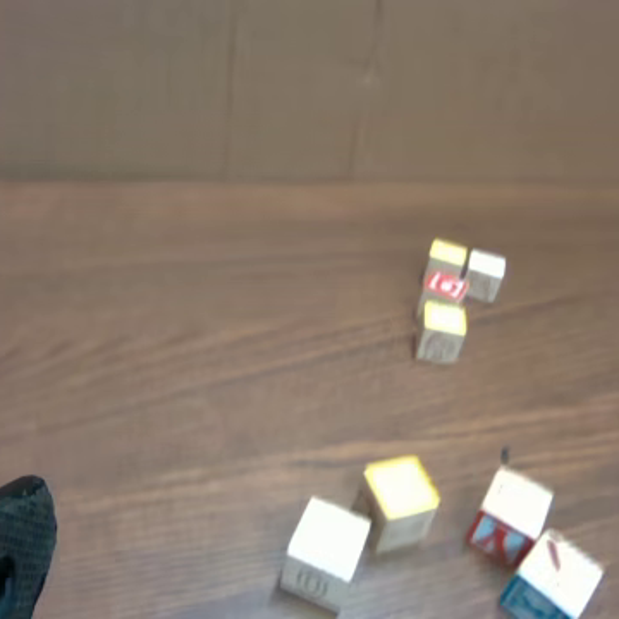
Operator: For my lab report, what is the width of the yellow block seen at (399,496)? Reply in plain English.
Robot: roughly 1.4 in
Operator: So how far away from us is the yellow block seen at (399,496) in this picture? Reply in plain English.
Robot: Roughly 10.9 in from the viewpoint.
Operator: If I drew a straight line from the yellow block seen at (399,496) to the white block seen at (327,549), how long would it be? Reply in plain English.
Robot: Just about 1.9 in.
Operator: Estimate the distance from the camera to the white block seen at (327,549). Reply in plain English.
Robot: 9.7 in from the camera.
